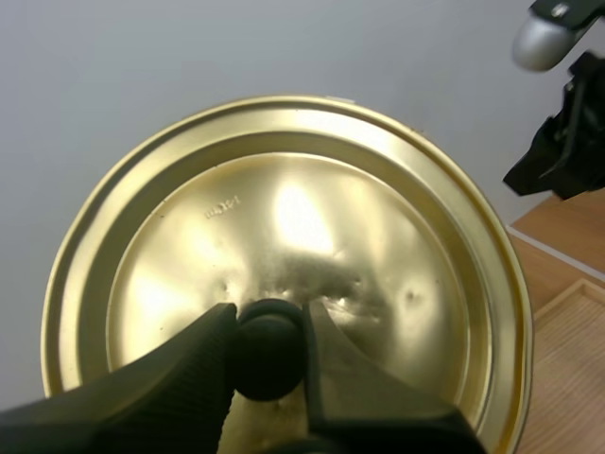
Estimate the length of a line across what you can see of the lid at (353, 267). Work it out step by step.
Real span ≈ 16.3 cm
Edge pixels: (69, 230), (525, 290)
Span in the image = √((525 - 69)² + (290 - 230)²) = 460 px
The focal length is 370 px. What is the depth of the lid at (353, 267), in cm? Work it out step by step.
Distance from the camera = focal length · real span / span in the image = 370 · 16.3 / 460 = 13.1 cm
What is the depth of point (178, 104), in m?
0.319
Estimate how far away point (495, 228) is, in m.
0.125
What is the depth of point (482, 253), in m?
0.127
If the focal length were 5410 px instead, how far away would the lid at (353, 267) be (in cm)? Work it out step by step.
Distance from the camera = focal length · real span / span in the image = 5410 · 16.3 / 460 = 191.7 cm
